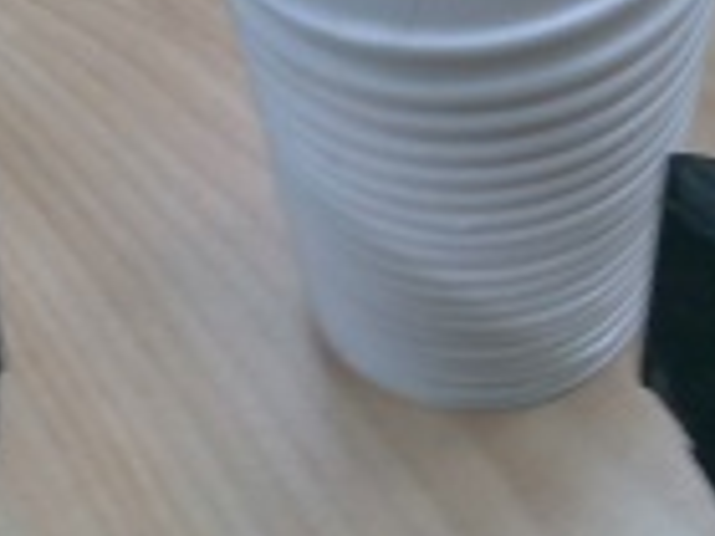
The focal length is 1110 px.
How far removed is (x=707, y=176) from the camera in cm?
9.7

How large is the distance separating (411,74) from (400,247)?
4.1cm

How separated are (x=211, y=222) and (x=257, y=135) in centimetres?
2.6

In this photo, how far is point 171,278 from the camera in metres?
0.245

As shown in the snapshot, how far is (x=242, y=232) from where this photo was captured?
0.818 feet

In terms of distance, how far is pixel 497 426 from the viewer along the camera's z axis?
0.220 metres

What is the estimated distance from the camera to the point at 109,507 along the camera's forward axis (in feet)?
0.717

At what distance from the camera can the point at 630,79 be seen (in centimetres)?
14.9

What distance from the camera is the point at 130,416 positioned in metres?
0.229

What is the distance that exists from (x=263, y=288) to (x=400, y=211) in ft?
0.262

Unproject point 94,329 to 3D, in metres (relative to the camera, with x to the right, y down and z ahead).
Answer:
(-0.058, 0.013, 0.240)

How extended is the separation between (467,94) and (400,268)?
0.045 meters

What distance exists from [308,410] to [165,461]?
0.030 metres

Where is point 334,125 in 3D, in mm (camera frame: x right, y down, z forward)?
(-4, -20, 155)

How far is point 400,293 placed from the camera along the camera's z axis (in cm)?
18.8

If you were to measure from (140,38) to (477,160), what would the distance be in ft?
0.514

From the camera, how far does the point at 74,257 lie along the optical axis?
0.251 m

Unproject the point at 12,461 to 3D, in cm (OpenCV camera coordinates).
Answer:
(-7.1, 4.0, 22.6)
